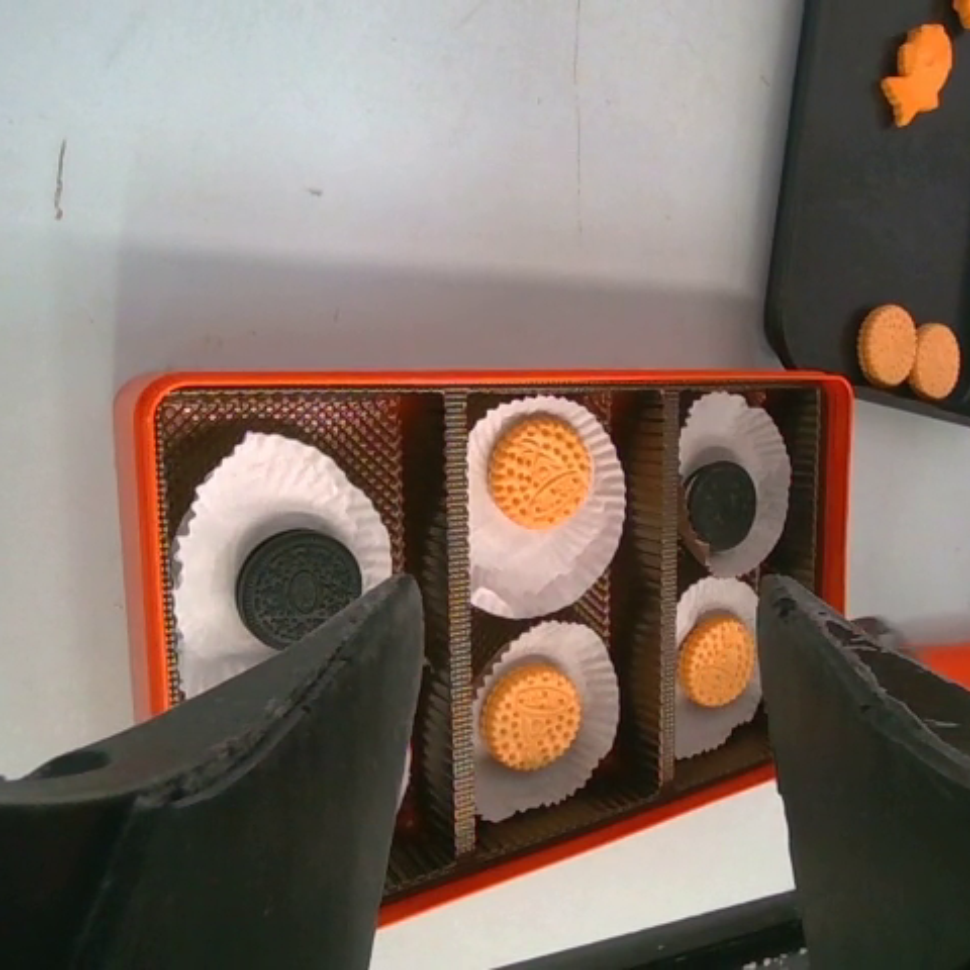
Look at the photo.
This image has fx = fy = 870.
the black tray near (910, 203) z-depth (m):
0.53
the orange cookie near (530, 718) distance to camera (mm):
390
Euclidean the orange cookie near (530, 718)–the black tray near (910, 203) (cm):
39
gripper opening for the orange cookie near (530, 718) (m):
0.05
